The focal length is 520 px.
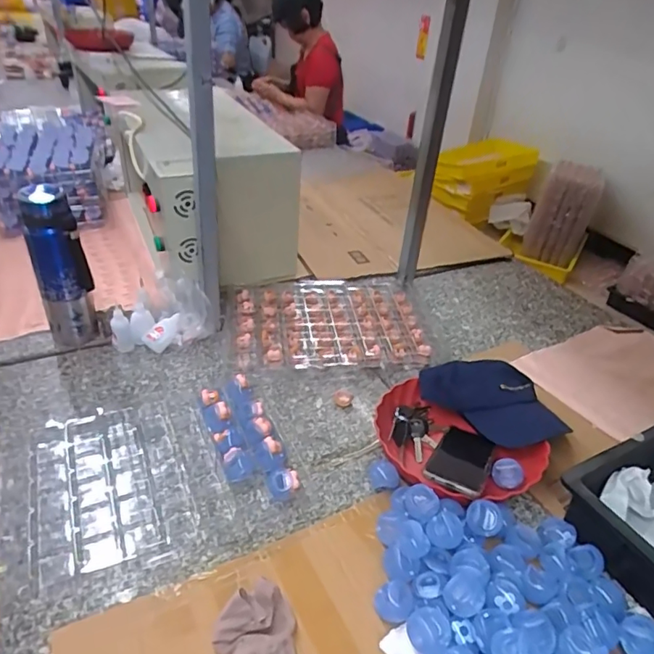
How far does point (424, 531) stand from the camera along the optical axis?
619 mm

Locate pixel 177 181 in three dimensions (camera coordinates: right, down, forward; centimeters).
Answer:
(-25.3, -24.6, 87.4)

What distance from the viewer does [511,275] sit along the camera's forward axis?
1.281 metres

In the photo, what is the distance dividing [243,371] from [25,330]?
464mm

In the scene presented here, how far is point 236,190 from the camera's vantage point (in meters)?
1.046

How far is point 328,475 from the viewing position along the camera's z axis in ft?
2.416

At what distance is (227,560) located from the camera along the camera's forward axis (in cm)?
62.2

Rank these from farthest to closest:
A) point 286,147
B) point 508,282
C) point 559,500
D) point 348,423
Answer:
point 508,282
point 286,147
point 348,423
point 559,500

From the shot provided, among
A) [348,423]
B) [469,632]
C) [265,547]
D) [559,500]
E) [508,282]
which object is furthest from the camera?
[508,282]

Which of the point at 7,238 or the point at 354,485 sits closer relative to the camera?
the point at 354,485

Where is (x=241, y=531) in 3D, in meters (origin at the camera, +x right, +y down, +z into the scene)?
(-0.109, 0.260, 0.658)

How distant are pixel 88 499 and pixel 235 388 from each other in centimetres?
25.1

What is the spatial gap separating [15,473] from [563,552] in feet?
2.378

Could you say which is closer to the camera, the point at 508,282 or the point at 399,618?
the point at 399,618

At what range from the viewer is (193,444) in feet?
2.522

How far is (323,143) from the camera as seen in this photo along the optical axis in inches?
82.20

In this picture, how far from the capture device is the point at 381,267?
123.1cm

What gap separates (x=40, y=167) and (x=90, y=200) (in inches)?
5.07

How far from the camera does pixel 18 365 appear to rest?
2.883 feet

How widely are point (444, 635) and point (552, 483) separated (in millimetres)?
318

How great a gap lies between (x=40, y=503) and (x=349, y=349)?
0.522 metres

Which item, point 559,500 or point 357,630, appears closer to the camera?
point 357,630

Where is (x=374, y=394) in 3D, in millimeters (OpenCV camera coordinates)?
(82, 116, 889)
